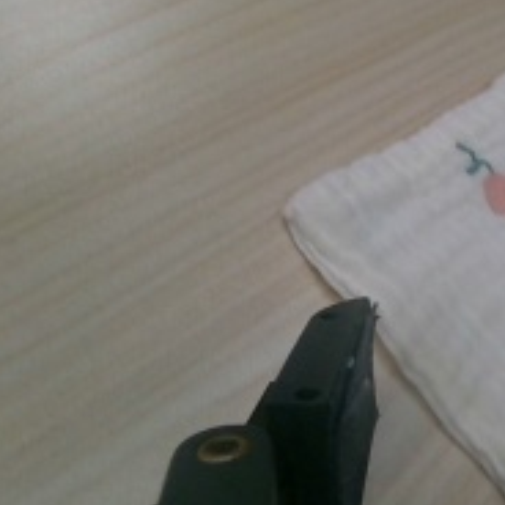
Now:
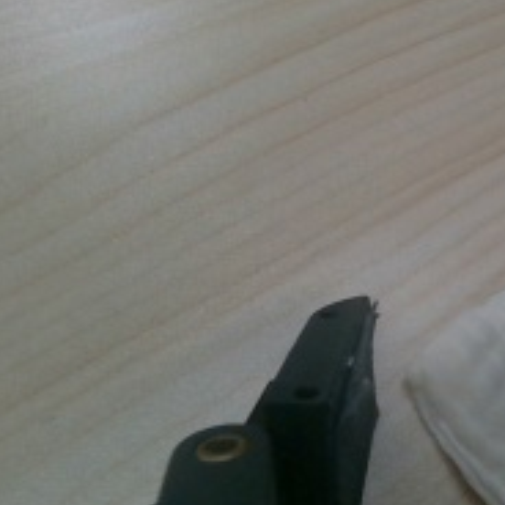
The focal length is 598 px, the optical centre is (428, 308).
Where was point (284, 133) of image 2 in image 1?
[193, 49]
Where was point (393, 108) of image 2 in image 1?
[282, 30]
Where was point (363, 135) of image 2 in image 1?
[257, 50]
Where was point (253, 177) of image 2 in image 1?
[169, 80]
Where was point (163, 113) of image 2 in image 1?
[97, 37]
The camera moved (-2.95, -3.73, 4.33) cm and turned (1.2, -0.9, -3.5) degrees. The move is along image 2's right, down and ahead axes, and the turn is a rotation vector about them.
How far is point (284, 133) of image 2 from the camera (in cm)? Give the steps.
In image 1: (193, 49)
Lens distortion: small
Corrected for the turn = (193, 49) rotated by (-1.2, 0.9, 3.5) degrees = (221, 52)
Disparity in y = 52 - 133 = -81 px
Pixels from centre = 52 - 308 = -256 px
Depth = (focal length * move down - pixels from centre * move ahead) / disparity = (598 * (-3.73) - (-256) * 4.33) / (-81) = (-2230.54 - (-1108.48)) / (-81) = -1122.06 / (-81) = 13.9 cm
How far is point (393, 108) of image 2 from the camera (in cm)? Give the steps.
In image 1: (282, 30)
Lens distortion: small
Corrected for the turn = (282, 30) rotated by (-1.2, 0.9, 3.5) degrees = (310, 38)
Disparity in x = 310 - 393 = -83 px
Pixels from centre = 310 - 428 = -118 px
Depth = (focal length * move right - pixels from centre * move ahead) / disparity = (598 * (-2.95) - (-118) * 4.33) / (-83) = (-1764.1 - (-510.94)) / (-83) = -1253.16 / (-83) = 15.1 cm
